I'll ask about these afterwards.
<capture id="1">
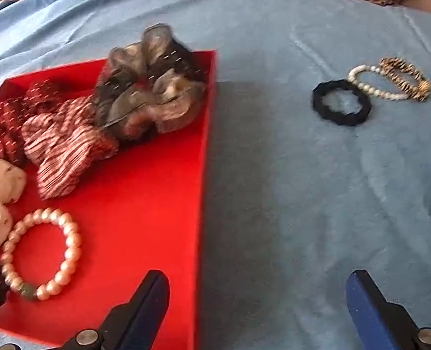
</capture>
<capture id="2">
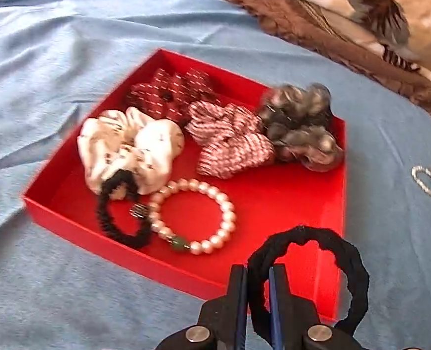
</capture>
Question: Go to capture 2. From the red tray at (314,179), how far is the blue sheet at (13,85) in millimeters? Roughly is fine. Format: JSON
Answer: {"value_mm": 368}

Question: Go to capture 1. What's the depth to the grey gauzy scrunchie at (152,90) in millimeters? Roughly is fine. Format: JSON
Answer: {"value_mm": 207}

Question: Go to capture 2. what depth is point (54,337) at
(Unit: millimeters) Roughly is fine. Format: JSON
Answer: {"value_mm": 159}

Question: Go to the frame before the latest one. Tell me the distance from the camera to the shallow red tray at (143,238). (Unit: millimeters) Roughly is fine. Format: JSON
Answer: {"value_mm": 189}

